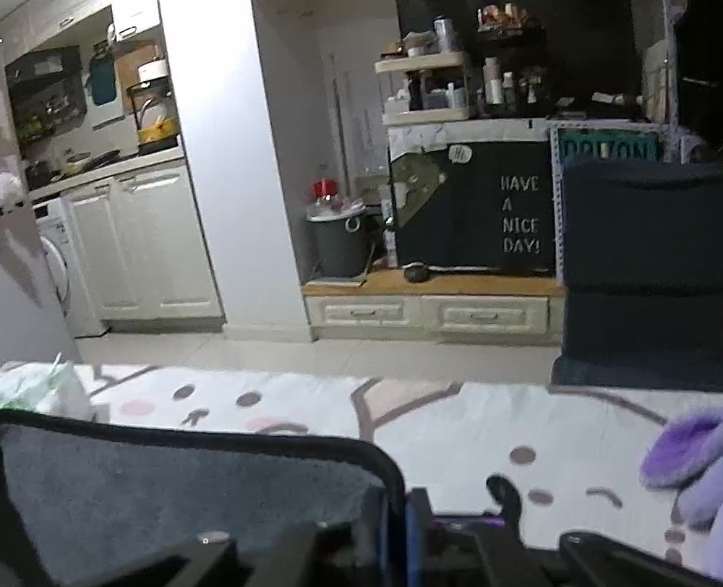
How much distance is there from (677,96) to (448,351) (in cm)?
127.9

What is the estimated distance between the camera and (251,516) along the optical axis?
16.3 centimetres

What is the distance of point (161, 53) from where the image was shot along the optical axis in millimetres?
2397

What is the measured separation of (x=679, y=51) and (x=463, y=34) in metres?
0.794

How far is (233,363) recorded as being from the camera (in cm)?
227.3

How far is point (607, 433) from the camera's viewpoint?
1.225 feet

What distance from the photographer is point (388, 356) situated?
2117mm

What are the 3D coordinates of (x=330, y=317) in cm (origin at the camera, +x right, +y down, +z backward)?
(-13.0, 10.1, -227.4)

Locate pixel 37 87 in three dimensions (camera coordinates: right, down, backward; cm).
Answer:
(-202.5, -136.1, -275.6)

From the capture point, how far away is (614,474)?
332 millimetres

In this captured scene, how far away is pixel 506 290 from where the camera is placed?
1.964 metres

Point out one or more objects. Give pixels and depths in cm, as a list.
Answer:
- towel (167,499): 17.6 cm

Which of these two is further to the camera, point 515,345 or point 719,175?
point 515,345

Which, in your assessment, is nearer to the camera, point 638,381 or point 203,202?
point 638,381

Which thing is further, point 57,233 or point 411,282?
point 57,233

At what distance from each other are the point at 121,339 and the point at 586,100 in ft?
8.372

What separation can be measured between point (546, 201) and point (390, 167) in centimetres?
60.2

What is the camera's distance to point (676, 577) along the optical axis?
0.203 feet
